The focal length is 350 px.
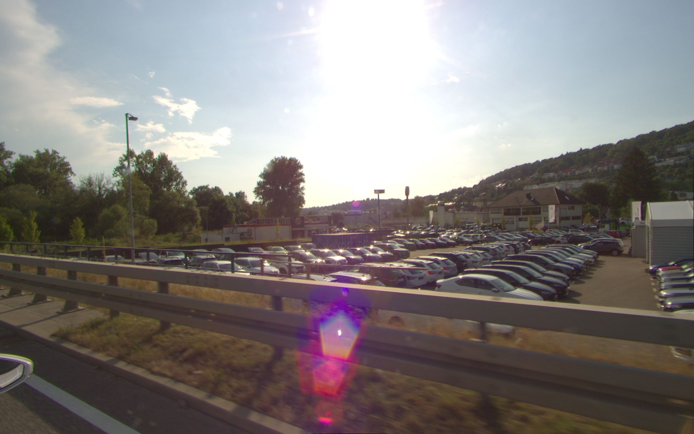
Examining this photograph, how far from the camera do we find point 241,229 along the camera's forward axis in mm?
78658

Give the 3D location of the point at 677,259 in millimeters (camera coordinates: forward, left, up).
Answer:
(25720, -23949, -2497)

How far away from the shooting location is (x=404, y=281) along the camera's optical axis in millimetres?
18455

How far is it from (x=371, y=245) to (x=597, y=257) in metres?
24.6

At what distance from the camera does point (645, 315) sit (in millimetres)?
15227

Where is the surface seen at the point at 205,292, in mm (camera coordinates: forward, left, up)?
(3996, 1600, -740)

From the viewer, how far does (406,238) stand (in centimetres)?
5813

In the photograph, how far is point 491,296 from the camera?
1513cm

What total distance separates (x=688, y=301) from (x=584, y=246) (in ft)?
114

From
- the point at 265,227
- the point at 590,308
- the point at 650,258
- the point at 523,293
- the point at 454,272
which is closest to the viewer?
the point at 523,293

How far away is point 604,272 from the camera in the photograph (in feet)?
90.4

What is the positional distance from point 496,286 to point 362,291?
5.74 m

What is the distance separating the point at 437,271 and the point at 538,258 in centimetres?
844

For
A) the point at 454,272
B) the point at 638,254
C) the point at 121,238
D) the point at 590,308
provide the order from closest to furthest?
1. the point at 590,308
2. the point at 454,272
3. the point at 638,254
4. the point at 121,238

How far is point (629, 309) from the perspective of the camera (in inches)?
642

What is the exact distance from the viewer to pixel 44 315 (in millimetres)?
6073

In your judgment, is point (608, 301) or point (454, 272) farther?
point (454, 272)

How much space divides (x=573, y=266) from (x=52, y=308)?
2880 cm

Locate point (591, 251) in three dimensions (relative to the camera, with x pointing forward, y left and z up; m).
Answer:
(35.49, -24.36, -2.71)

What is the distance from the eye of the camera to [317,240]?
45.3m

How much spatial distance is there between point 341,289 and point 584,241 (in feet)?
165

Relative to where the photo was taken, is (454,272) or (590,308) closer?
(590,308)
